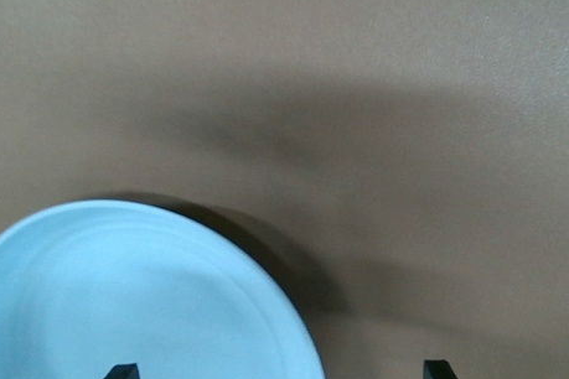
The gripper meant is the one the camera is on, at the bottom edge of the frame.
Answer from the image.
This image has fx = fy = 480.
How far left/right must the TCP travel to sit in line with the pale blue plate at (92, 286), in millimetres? left 107 mm
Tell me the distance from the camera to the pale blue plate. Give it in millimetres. about 255 mm
